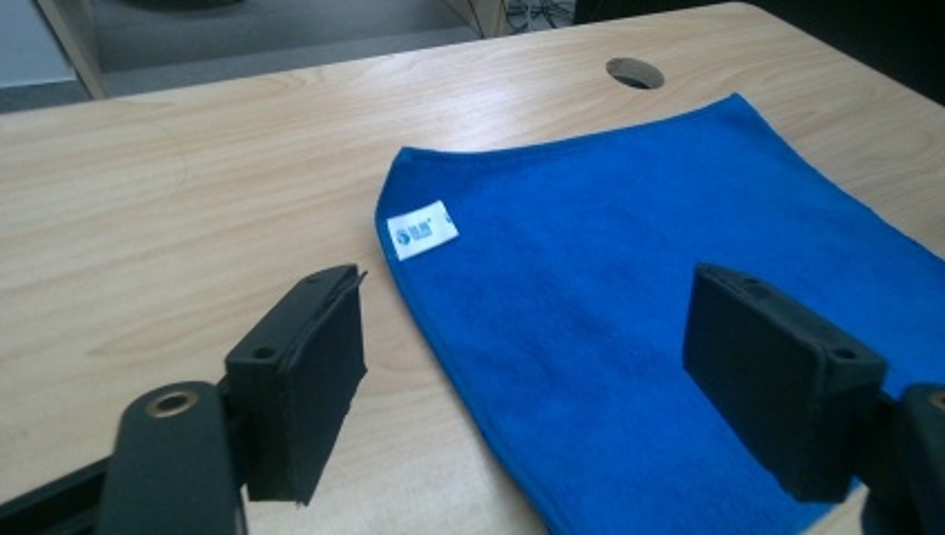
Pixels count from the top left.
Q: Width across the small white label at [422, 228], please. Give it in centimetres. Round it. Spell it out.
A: Two centimetres.
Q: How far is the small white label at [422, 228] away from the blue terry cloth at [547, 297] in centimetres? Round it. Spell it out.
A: Seven centimetres.
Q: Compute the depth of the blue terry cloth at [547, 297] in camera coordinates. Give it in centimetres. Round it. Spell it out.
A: Twenty-three centimetres.
